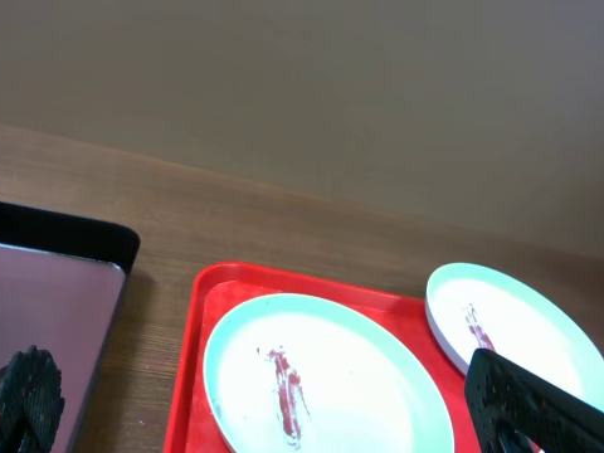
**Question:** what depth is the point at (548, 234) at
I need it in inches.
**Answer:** Depth: 29.5 inches.

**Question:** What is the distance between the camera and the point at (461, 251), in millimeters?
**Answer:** Close to 633 millimeters.

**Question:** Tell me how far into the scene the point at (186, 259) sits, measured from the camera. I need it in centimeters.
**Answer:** 40.2 centimeters from the camera.

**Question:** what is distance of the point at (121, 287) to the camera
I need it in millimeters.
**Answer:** 332 millimeters from the camera.

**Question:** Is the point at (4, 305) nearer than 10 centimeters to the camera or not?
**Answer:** Nope.

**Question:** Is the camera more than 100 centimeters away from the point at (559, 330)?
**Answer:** Nope.

